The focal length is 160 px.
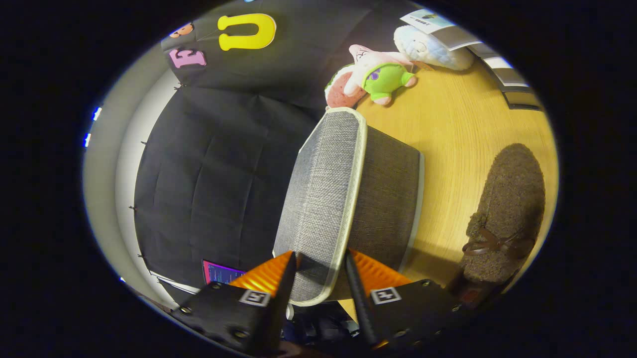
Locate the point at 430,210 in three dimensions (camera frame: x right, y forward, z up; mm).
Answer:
(139, 171, -43)

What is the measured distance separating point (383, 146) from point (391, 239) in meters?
0.12

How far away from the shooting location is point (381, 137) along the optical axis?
0.16 metres

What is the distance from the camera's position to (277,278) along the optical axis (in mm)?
85

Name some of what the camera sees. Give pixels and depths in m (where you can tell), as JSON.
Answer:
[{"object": "brown fuzzy shoe", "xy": [507, 214]}, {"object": "wooden table", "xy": [463, 129]}, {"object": "grey fabric storage box", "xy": [388, 199], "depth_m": 0.162}, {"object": "white plush toy", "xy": [430, 47]}]

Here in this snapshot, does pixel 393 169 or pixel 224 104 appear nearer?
pixel 393 169

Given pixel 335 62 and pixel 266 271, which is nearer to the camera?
pixel 266 271

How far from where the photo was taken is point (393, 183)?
0.17 m

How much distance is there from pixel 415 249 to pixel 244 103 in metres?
0.88

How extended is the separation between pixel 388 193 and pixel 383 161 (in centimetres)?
4.0

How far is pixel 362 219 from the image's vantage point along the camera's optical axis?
0.14 m

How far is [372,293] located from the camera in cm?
6.1

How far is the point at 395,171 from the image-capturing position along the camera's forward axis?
16.9cm

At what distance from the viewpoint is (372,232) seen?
150 millimetres

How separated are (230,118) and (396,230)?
2.634 ft

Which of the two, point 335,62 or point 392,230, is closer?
point 392,230

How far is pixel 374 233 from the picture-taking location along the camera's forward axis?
15.2cm

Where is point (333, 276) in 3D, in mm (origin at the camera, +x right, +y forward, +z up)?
(8, 107, -88)
